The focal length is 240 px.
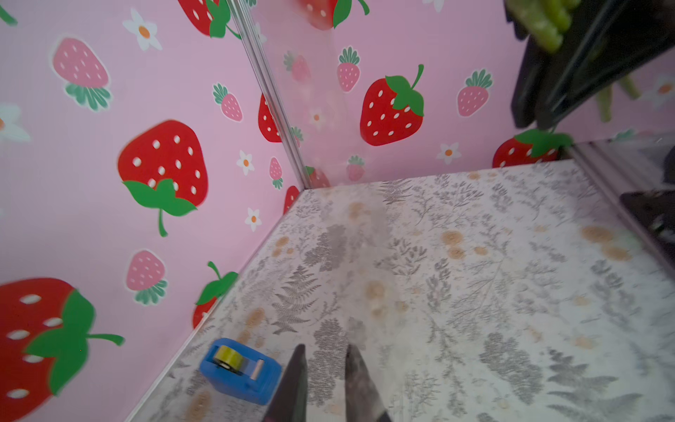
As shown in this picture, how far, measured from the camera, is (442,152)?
0.66m

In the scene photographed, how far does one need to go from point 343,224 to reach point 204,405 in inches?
16.25

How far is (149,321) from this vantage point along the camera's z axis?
1.348 ft

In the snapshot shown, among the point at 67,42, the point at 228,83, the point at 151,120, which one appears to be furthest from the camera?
the point at 228,83

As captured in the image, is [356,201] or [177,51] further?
[356,201]

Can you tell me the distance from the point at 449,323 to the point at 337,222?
13.46 inches

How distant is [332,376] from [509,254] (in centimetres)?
33.5

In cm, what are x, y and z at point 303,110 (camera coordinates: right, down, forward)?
(-8.1, -31.3, 73.0)

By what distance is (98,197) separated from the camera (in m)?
0.36

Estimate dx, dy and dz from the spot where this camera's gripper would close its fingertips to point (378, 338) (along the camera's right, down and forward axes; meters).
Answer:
(0.072, 0.115, 0.255)

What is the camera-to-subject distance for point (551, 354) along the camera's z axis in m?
0.27

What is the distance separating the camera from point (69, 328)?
32.5 centimetres

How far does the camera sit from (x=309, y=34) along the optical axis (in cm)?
60.8

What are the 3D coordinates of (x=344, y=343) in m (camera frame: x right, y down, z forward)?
(0.023, 0.178, 0.359)

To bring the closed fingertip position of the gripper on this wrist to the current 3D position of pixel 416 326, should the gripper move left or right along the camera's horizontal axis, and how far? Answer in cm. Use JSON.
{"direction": "right", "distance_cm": 12.7}

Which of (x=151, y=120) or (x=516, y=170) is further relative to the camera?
(x=516, y=170)

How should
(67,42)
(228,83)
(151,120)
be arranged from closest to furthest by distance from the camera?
(67,42), (151,120), (228,83)

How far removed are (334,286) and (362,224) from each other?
0.17m

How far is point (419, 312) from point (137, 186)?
1.672 ft

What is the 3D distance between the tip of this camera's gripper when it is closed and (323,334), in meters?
0.31

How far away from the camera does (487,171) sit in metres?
0.57

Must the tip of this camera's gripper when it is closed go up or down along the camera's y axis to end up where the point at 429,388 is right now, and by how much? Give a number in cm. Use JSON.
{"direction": "down", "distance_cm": 14.1}

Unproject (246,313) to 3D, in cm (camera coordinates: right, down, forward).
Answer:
(-16.7, 17.8, 47.5)

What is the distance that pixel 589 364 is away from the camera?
0.26 m

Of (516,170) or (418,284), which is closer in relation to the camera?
(418,284)

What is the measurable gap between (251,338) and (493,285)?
0.41m

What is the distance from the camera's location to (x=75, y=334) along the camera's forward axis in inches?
13.03
